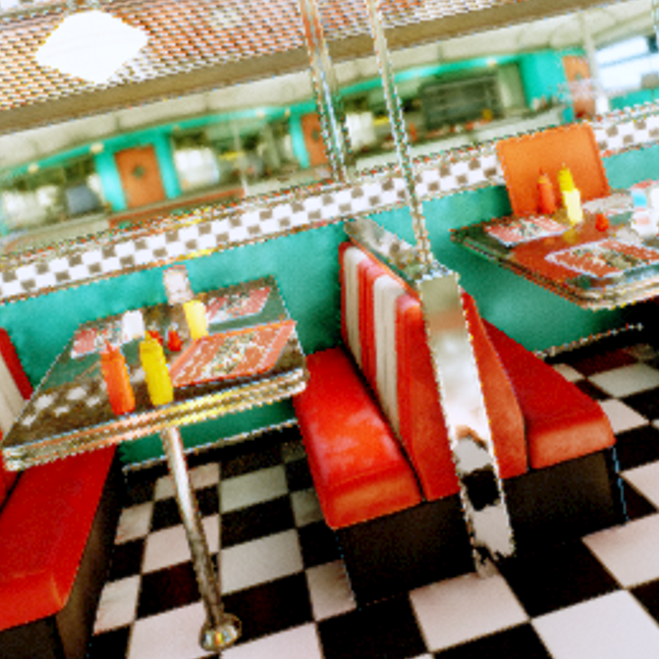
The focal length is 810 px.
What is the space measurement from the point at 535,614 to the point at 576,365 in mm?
2108

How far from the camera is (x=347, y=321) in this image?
13.9ft

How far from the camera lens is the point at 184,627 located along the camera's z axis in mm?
3248

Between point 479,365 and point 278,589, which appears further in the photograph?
point 278,589

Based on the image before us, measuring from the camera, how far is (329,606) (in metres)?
3.15

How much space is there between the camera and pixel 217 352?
3.15 m

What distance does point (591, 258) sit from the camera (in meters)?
3.24

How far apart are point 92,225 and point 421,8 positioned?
82.1 inches

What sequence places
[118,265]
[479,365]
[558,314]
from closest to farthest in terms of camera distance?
1. [479,365]
2. [118,265]
3. [558,314]

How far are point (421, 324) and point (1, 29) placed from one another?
8.63ft

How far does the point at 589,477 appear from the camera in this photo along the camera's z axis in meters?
3.10

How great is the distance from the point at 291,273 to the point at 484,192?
3.79 feet

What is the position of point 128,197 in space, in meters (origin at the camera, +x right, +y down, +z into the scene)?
(-1.04, -0.71, 4.21)

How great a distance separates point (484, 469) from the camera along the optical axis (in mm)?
2971

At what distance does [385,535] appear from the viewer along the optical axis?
3.05 meters

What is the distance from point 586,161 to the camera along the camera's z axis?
436cm

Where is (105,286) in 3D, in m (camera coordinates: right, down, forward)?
(-1.15, -0.26, 4.28)

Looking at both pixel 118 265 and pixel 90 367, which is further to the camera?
pixel 118 265

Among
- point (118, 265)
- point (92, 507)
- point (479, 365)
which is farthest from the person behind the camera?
point (118, 265)

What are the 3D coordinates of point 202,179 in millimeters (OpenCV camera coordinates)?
(-668, -812, 4236)

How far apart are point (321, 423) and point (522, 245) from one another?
3.98ft

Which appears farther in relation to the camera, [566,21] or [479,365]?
[566,21]

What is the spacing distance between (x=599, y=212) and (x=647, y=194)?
0.23m
